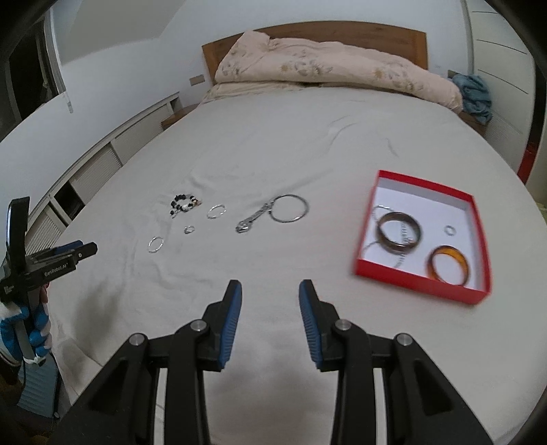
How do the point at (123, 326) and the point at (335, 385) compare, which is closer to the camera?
point at (335, 385)
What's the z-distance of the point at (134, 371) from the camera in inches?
1.9
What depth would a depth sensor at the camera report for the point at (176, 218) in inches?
15.1
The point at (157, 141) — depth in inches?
34.0
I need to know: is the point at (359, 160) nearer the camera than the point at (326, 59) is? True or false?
true
